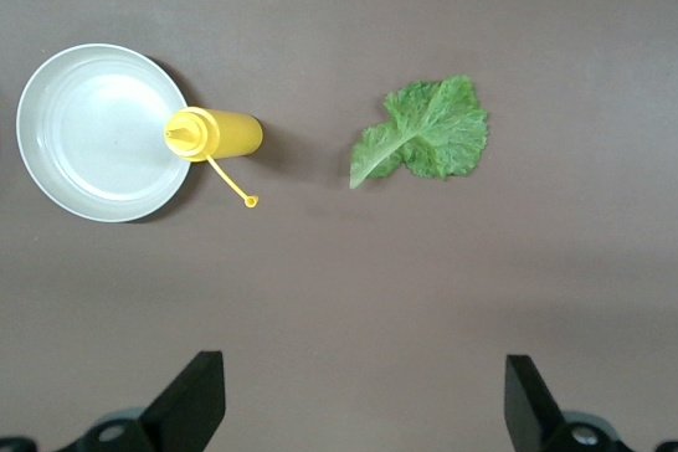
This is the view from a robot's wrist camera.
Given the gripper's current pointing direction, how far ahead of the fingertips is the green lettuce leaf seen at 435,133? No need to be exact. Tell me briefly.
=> The green lettuce leaf seen at 435,133: 0.38 m.
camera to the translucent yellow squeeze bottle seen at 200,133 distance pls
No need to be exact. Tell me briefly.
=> Maybe 0.40 m.
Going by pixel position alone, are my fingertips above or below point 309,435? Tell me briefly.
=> In the image, the fingertips are above point 309,435.
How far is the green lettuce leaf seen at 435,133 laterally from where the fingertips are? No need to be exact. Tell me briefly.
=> Around 0.05 m right.
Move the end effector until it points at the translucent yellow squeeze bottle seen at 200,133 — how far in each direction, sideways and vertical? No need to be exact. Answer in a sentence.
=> Move the gripper 0.16 m left and 0.08 m up.
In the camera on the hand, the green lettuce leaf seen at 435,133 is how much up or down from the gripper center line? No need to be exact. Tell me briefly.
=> Estimate: 0.08 m up.
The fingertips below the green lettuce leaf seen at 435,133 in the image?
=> Yes.
